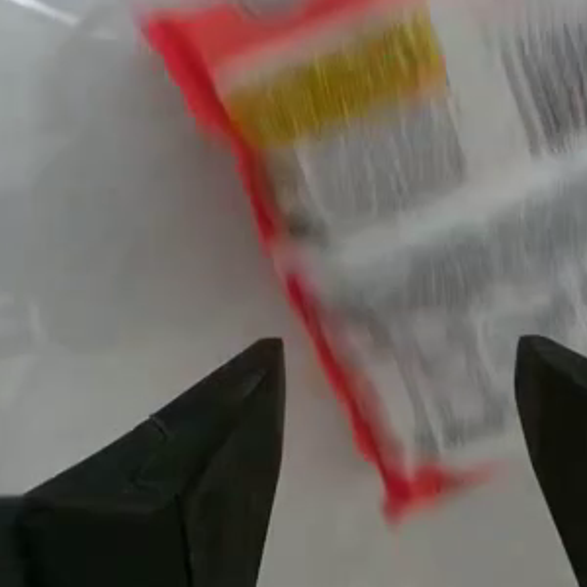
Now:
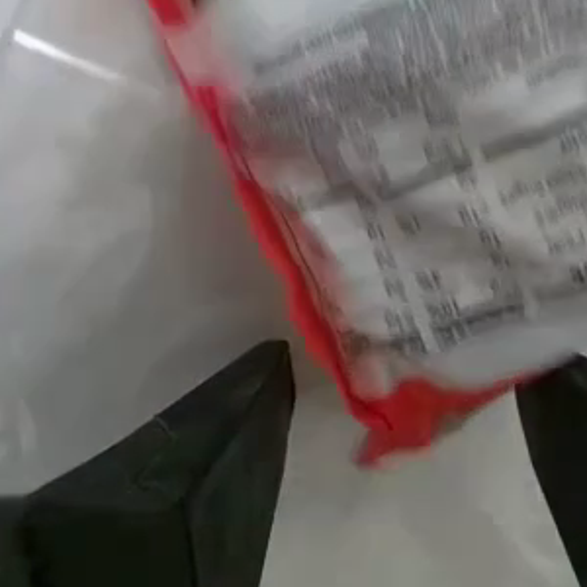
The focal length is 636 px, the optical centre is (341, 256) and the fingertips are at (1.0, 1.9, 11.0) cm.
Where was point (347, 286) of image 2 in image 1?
[388, 410]
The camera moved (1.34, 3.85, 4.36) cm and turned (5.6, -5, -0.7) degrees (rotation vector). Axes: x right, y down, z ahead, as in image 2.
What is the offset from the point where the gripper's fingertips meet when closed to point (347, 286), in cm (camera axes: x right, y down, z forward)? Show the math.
Match in image 1: (388, 410)
Lens distortion: small
Corrected for the turn = (388, 410) rotated by (-5.6, 5, 0.7) degrees = (444, 481)
Parallax in y = 481 - 286 = 195 px
Pixels from centre = 481 - 256 = 225 px
Depth = (focal length * move down - pixels from centre * move ahead) / parallax = (636 * 3.85 - 225 * 4.36) / 195 = (2448.6 - 981) / 195 = 1467.6 / 195 = 7.5 cm
Right of the camera = (x - centre x) * depth / focal length = (347 - 341) * 7.5 / 636 = 0.1 cm
Down from the camera = (y - centre y) * depth / focal length = (286 - 256) * 7.5 / 636 = 0.4 cm
From the fingertips = (right, down, depth) - fingertips = (0.1, 0.4, 7.5) - (1.0, 1.9, 11.0) = (-0.9, -1.5, -3.5) cm
Is that point where the fingertips would close? no
